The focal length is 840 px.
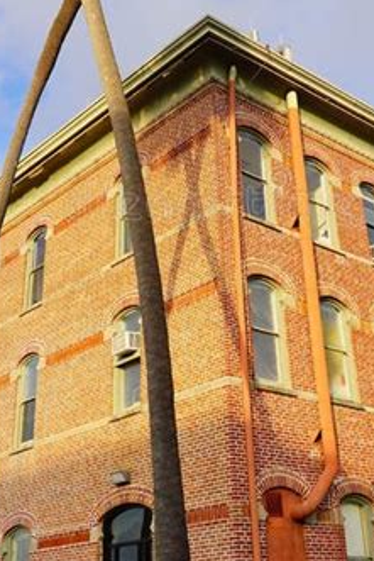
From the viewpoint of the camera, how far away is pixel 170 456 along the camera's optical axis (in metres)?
7.68

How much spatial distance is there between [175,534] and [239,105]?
11.0 metres

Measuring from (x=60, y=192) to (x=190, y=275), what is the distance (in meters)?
6.47

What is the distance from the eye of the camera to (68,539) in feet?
55.3

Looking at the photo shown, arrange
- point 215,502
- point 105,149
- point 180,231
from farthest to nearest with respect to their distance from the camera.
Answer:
1. point 105,149
2. point 180,231
3. point 215,502

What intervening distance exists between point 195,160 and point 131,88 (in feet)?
8.21

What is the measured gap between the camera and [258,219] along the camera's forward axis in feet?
52.7

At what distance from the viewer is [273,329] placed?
15651mm

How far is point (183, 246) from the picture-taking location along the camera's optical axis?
52.7 ft

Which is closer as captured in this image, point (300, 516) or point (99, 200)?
point (300, 516)

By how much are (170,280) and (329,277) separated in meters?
3.41

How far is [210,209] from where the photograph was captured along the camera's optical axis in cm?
1569

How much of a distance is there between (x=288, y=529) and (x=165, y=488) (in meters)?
7.10

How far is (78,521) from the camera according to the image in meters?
16.7

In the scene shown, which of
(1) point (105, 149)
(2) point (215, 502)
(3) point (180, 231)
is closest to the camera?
(2) point (215, 502)

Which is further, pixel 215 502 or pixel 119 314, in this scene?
pixel 119 314

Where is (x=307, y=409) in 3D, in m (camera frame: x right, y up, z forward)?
(2.17, -2.29, 15.26)

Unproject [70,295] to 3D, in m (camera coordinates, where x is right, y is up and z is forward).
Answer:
(-2.64, -0.32, 19.17)

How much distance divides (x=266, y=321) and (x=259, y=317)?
0.59 feet

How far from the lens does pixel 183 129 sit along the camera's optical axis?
17.0 metres

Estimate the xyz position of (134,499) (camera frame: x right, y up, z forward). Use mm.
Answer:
(-920, -3840, 15370)

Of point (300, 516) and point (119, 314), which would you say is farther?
point (119, 314)

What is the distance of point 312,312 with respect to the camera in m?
15.8
